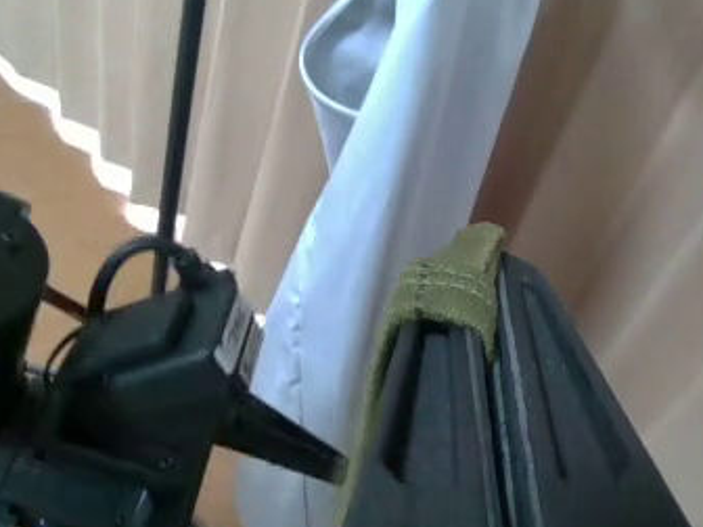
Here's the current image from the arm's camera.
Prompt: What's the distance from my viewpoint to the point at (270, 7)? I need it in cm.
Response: Around 85 cm

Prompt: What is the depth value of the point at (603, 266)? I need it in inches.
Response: Around 28 in

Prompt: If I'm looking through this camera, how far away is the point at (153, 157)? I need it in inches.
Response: Around 46 in

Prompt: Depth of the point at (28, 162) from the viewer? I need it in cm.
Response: Around 136 cm

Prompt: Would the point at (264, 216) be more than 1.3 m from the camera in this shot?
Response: No

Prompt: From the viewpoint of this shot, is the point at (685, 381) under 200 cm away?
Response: Yes

